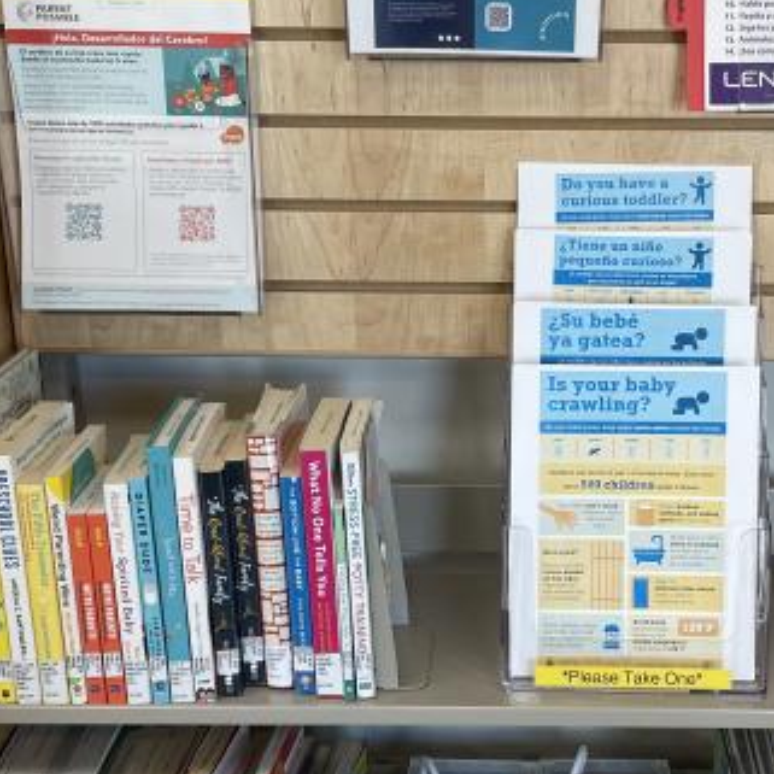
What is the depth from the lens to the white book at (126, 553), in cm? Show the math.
Edge pixels: (126, 443), (131, 706)
Real size across the view ~ 26.8 cm
Apparent size = sqrt((131 - 126)**2 + (706 - 443)**2) = 263 px
Focal length ~ 1410 px
Distance from the camera = focal length * real size / apparent size = 1410 * 26.8 / 263 = 143.7 cm
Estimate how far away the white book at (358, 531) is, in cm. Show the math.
Edge pixels: (356, 399), (358, 698)
Real size across the view ~ 30.7 cm
Apparent size = sqrt((358 - 356)**2 + (698 - 399)**2) = 299 px
Distance from the camera = focal length * real size / apparent size = 1410 * 30.7 / 299 = 144.8 cm
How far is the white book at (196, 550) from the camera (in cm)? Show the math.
Edge pixels: (203, 403), (196, 698)
Real size across the view ~ 30.2 cm
Apparent size = sqrt((203 - 196)**2 + (698 - 403)**2) = 295 px
Distance from the camera = focal length * real size / apparent size = 1410 * 30.2 / 295 = 144.3 cm
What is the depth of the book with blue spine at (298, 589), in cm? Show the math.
Edge pixels: (289, 461), (305, 694)
Real size across the view ~ 24.0 cm
Apparent size = sqrt((305 - 289)**2 + (694 - 461)**2) = 234 px
Distance from the camera = focal length * real size / apparent size = 1410 * 24.0 / 234 = 144.6 cm
